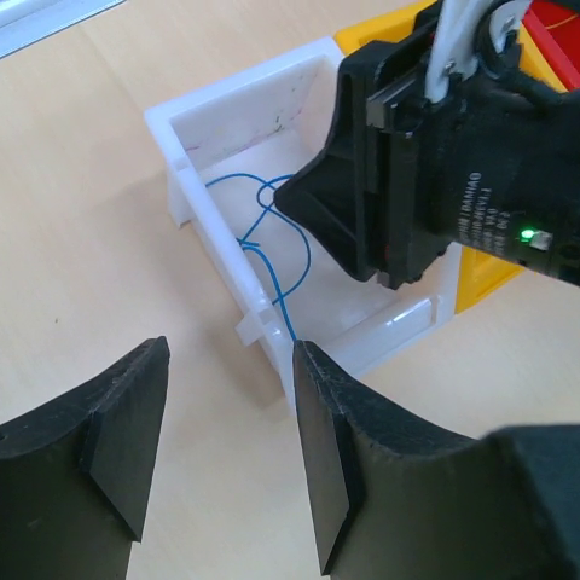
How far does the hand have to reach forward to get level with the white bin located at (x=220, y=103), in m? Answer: 0.154
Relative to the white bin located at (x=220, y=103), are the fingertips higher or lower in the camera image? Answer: lower
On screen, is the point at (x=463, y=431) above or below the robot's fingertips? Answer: below
